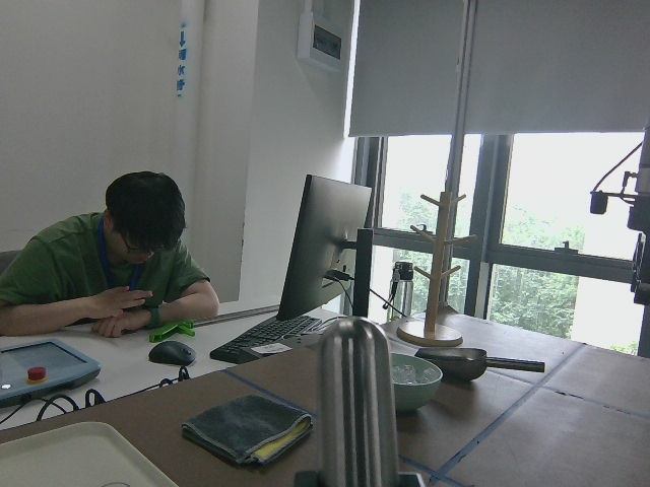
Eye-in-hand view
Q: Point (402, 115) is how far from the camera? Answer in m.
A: 2.85 m
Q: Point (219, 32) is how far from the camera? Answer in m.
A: 2.49 m
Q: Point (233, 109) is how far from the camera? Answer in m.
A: 2.47 m
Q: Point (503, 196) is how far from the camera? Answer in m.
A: 2.73 m
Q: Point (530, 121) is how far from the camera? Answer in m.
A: 2.44 m
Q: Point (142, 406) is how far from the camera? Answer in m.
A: 0.65 m
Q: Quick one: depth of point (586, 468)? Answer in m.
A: 0.58 m
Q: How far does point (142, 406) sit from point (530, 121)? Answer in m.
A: 2.39 m
